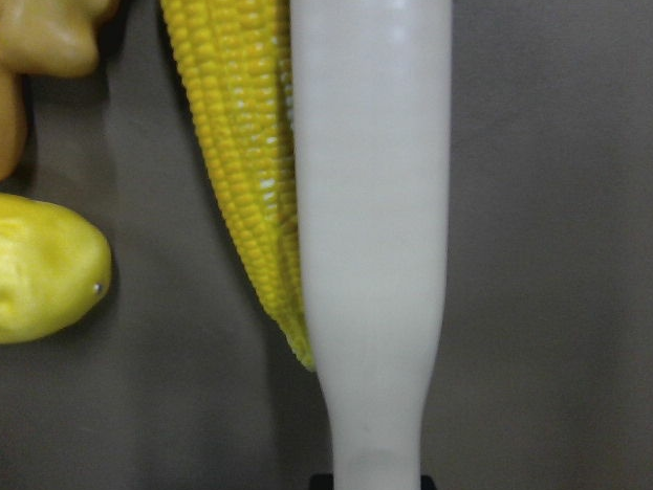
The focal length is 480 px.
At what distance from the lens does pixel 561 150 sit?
200 millimetres

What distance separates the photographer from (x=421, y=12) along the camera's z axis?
0.317ft

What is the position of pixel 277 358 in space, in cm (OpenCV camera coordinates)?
(-2.4, 5.4, 23.2)

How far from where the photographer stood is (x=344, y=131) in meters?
0.100

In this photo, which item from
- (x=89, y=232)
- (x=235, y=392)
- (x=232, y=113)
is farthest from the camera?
(x=235, y=392)

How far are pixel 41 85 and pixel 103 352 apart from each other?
12.4 centimetres

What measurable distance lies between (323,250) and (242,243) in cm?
5.9

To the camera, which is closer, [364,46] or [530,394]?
[364,46]

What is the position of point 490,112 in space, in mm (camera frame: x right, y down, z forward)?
(67, -54, 197)

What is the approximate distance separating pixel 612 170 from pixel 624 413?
119 millimetres

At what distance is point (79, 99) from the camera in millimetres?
202

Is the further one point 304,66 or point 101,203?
point 101,203

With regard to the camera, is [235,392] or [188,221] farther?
[235,392]

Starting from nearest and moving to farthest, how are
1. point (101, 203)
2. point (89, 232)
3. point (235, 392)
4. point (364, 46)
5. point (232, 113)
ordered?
1. point (364, 46)
2. point (232, 113)
3. point (89, 232)
4. point (101, 203)
5. point (235, 392)

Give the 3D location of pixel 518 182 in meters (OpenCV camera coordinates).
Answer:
(0.081, -0.026, 0.204)

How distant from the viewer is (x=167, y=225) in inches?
8.50

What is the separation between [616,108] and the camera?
19.4 cm

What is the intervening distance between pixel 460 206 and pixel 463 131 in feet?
0.104

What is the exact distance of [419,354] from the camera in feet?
0.360

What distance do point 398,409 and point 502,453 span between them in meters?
0.162

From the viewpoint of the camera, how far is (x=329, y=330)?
11.0 centimetres

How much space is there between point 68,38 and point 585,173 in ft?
0.683

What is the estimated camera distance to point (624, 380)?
0.746 feet
